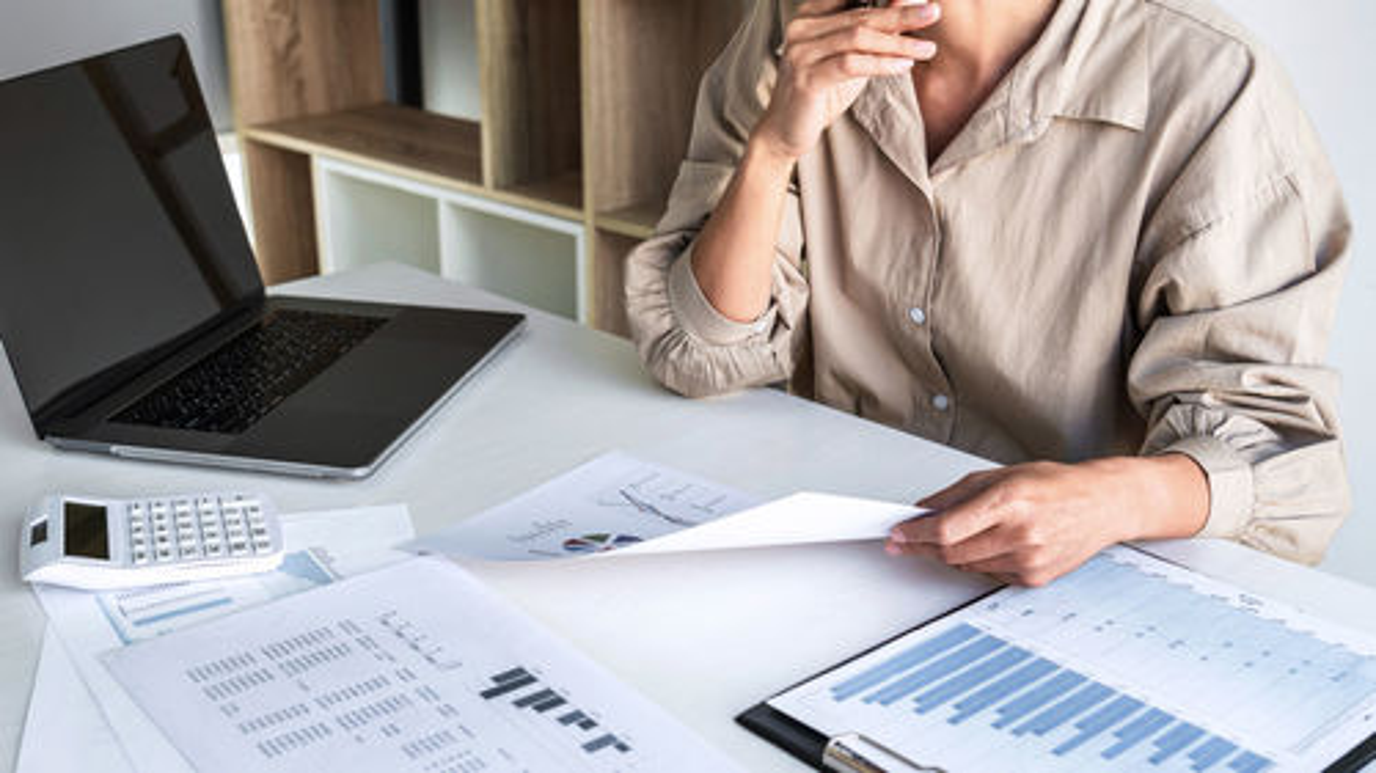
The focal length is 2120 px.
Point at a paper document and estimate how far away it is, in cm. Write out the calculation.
Location: (650, 515)
Endpoints: (408, 548), (915, 510)
Span in the image = √((915 − 408)² + (548 − 510)²) = 508 px
Real span ≈ 28.3 cm
Depth = focal length × real span ÷ span in the image = 2120 × 28.3 ÷ 508 = 118.1 cm
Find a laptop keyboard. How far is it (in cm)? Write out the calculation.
Location: (251, 372)
Endpoints: (119, 422), (383, 320)
Span in the image = √((383 − 119)² + (422 − 320)²) = 283 px
Real span ≈ 18.5 cm
Depth = focal length × real span ÷ span in the image = 2120 × 18.5 ÷ 283 = 138.6 cm
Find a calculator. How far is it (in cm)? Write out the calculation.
Location: (147, 540)
Endpoints: (20, 546), (279, 535)
Span in the image = √((279 − 20)² + (546 − 535)²) = 259 px
Real span ≈ 13.8 cm
Depth = focal length × real span ÷ span in the image = 2120 × 13.8 ÷ 259 = 113.0 cm
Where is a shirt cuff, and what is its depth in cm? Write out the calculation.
Location: (705, 309)
Endpoints: (670, 279), (744, 339)
Span in the image = √((744 − 670)² + (339 − 279)²) = 95 px
Real span ≈ 6.3 cm
Depth = focal length × real span ÷ span in the image = 2120 × 6.3 ÷ 95 = 140.6 cm
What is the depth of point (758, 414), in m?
1.348
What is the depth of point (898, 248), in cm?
140.1
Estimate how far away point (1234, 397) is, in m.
1.232
